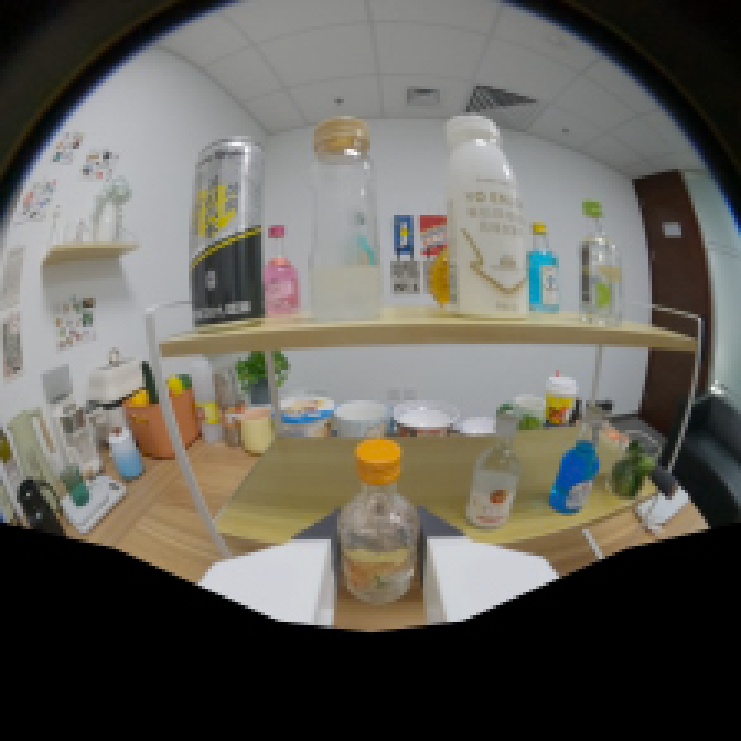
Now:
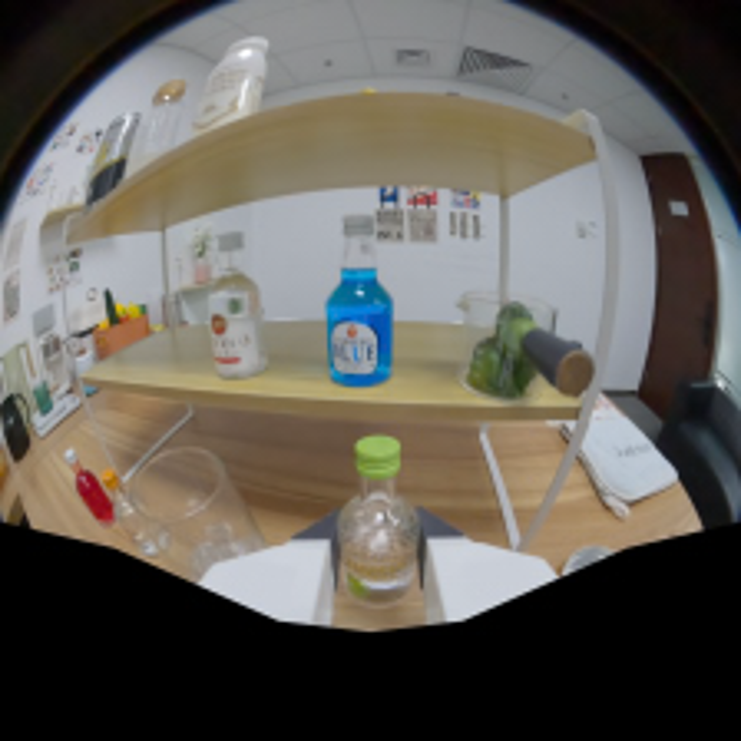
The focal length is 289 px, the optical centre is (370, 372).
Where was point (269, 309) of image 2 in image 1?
hidden
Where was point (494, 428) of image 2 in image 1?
hidden
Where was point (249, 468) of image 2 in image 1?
hidden
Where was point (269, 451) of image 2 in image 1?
hidden
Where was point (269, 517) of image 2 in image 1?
hidden
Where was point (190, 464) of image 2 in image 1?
hidden
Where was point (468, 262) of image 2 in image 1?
hidden
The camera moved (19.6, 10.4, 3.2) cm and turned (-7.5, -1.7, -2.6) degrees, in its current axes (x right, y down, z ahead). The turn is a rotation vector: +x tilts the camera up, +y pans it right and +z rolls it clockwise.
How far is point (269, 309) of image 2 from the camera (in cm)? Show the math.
Match in image 1: hidden, so can't triangulate
Estimated depth: about 204.2 cm
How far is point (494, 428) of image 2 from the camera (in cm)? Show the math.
Match in image 1: hidden, so can't triangulate
Estimated depth: about 39.9 cm
